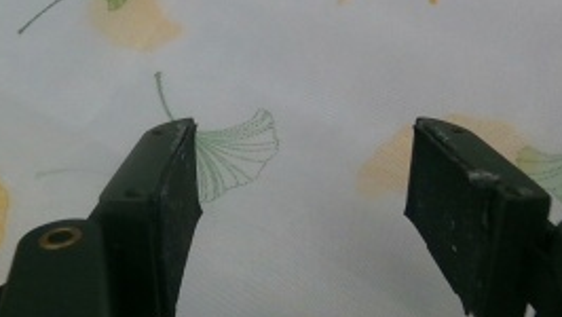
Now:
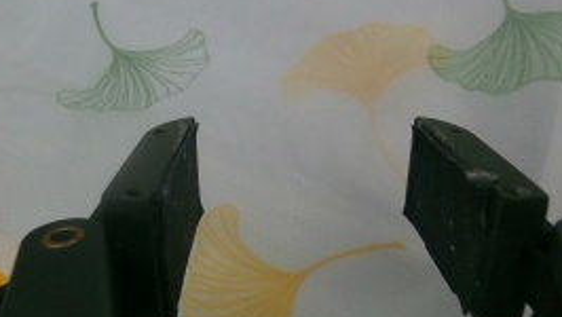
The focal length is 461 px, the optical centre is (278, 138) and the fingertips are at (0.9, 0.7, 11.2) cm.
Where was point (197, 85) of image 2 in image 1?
[267, 175]
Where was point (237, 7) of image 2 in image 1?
[308, 87]
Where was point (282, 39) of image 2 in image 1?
[356, 127]
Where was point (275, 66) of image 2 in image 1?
[350, 158]
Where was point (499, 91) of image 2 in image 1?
out of view
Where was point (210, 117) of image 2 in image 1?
[279, 211]
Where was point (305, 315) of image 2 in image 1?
out of view
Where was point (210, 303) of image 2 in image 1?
out of view
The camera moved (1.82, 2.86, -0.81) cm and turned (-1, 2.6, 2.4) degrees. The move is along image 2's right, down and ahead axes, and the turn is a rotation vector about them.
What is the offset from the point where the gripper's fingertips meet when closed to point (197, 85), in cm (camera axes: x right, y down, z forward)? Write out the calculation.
Match in image 1: (267, 175)
Lens distortion: small
Without the rotation = (267, 175) rotated by (1, -2.6, -2.4) degrees = (247, 168)
Parallax in y = 168 - 85 = 83 px
Pixels from centre = 168 - 138 = 30 px
Depth = (focal length * move down - pixels from centre * move ahead) / parallax = (461 * 2.86 - 30 * (-0.81)) / 83 = (1318.46 - (-24.3)) / 83 = 1342.76 / 83 = 16.2 cm
Right of the camera = (x - centre x) * depth / focal length = (197 - 278) * 16.2 / 461 = -2.8 cm
Down from the camera = (y - centre y) * depth / focal length = (85 - 138) * 16.2 / 461 = -1.9 cm
From the fingertips = (right, down, depth) - fingertips = (-2.8, -1.9, 16.2) - (0.9, 0.7, 11.2) = (-3.7, -2.6, 5.0) cm
Between the fingers? no
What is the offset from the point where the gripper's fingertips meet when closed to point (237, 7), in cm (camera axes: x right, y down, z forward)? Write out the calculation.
Match in image 1: (308, 87)
Lens distortion: small
Without the rotation = (308, 87) rotated by (1, -2.6, -2.4) degrees = (285, 78)
Parallax in y = 78 - 7 = 71 px
Pixels from centre = 78 - 138 = -60 px
Depth = (focal length * move down - pixels from centre * move ahead) / parallax = (461 * 2.86 - (-60) * (-0.81)) / 71 = (1318.46 - 48.6) / 71 = 1269.86 / 71 = 17.9 cm
Right of the camera = (x - centre x) * depth / focal length = (237 - 278) * 17.9 / 461 = -1.6 cm
Down from the camera = (y - centre y) * depth / focal length = (7 - 138) * 17.9 / 461 = -5.1 cm
From the fingertips = (right, down, depth) - fingertips = (-1.6, -5.1, 17.9) - (0.9, 0.7, 11.2) = (-2.5, -5.8, 6.7) cm
Between the fingers? no
